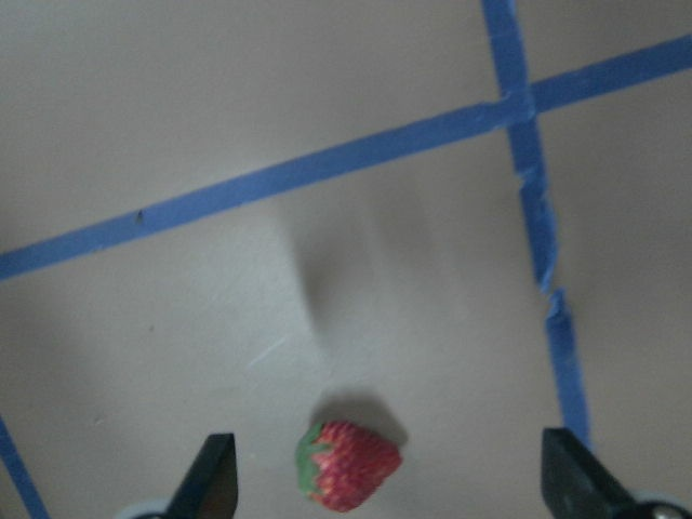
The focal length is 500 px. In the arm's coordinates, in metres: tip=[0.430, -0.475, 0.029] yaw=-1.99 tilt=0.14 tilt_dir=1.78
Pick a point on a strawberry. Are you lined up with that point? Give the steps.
Strawberry: pixel (344, 460)
Where the gripper would land: (389, 396)
Error right in the image ≈ -0.016 m
Error up in the image ≈ -0.017 m
Image right, in the arm's axes = (cos(yaw), sin(yaw)) = (cos(-1.99), sin(-1.99)) = (-0.407, -0.913)
Image up, in the arm's axes = (-sin(yaw), cos(yaw)) = (0.913, -0.407)
Move = error right * image right + error up * image up = -0.016 * (-0.407, -0.913) + (-0.017) * (0.913, -0.407) = (-0.009, 0.022) m
Target = tip + move = (0.430, -0.475) + (-0.009, 0.022) = (0.421, -0.453) m
Distance to move = sqrt((-0.009)^2 + 0.022^2) = 0.024 m
Lined up (within 0.02 m)? 0.024 >= 0.02, so no
